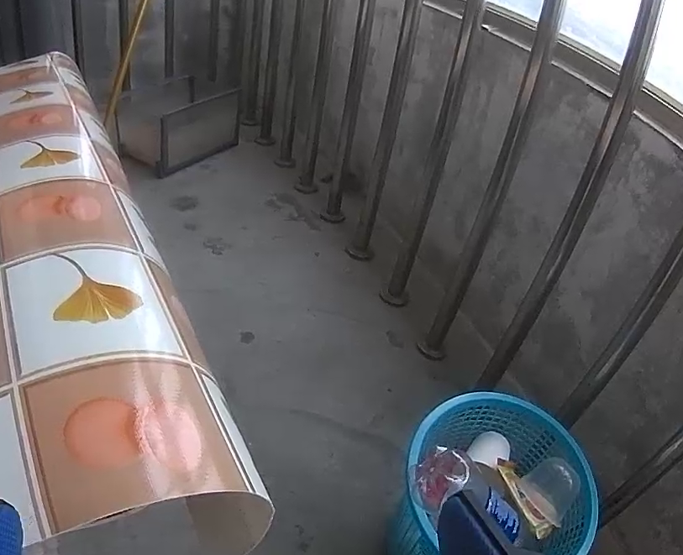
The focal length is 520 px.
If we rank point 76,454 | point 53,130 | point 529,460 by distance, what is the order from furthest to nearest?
point 529,460 > point 53,130 > point 76,454

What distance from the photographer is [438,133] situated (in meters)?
0.849

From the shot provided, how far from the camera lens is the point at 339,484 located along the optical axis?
716mm

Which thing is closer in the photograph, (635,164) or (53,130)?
(53,130)

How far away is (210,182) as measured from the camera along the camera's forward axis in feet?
4.292

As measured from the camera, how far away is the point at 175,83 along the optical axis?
4.650 ft

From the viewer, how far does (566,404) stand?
66.2cm

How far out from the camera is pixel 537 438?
0.611 metres

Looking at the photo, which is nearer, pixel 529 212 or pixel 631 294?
pixel 631 294

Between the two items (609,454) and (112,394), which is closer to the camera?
(112,394)

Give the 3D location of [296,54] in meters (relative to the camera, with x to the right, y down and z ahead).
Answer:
(-0.090, -0.581, 1.262)

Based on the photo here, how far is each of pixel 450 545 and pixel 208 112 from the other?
1384 mm

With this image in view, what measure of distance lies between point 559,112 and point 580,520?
23.60 inches

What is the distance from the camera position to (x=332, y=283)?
42.13 inches

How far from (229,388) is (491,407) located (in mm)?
420

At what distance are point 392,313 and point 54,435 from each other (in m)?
0.879

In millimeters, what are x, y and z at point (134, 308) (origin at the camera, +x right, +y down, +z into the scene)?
(-111, 15, 264)

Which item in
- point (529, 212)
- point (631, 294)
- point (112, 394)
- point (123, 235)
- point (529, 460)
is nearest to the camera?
point (112, 394)

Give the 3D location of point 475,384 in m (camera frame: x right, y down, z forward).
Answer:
(0.254, 0.188, 0.929)

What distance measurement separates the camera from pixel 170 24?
1.517m

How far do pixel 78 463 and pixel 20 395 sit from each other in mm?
50

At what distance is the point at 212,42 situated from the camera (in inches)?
63.80

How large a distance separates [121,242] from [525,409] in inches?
20.12
